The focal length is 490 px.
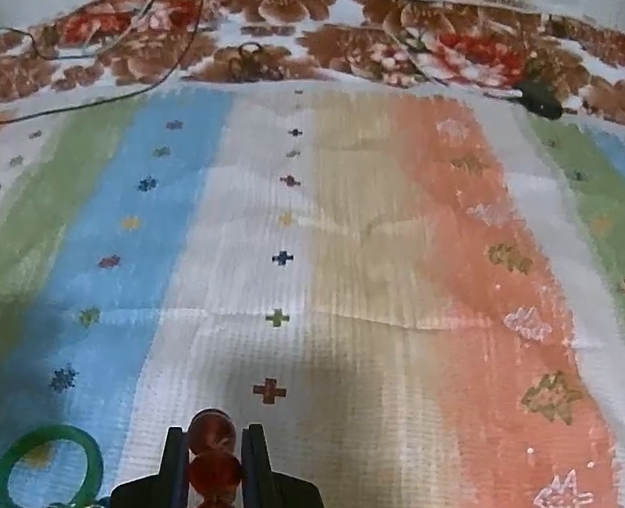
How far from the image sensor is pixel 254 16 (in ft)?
2.62

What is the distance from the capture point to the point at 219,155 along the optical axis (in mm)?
503

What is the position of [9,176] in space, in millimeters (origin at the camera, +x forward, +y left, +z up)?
(487, 345, 103)

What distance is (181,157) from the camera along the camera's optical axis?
50.2 centimetres

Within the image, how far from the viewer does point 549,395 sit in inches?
11.65

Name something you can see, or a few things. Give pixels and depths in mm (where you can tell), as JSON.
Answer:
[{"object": "red bracelet", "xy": [216, 485]}, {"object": "green bangle", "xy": [49, 473]}, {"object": "mat", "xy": [383, 254], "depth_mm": 390}]

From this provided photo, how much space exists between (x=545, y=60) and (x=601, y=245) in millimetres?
434

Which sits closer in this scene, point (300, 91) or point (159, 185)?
point (159, 185)

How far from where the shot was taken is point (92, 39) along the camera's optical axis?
78.1 cm

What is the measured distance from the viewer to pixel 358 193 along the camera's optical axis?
17.97 inches

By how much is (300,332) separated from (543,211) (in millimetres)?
293

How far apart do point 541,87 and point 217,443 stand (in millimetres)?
743

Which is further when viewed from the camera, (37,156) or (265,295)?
(37,156)

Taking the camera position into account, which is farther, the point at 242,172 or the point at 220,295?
the point at 242,172

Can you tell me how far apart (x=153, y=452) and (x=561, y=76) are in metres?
0.79

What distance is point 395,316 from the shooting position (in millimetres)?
339

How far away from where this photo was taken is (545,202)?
46.7 cm

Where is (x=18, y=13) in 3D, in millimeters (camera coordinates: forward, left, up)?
(841, 601, 560)
